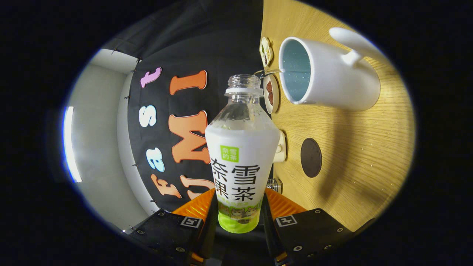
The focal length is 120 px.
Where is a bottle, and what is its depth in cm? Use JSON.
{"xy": [242, 155], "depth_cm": 7.8}
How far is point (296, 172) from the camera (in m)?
0.33
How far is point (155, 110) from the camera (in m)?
0.74
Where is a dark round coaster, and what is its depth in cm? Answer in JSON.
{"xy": [310, 157], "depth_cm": 23.7}
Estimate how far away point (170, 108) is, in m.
0.72
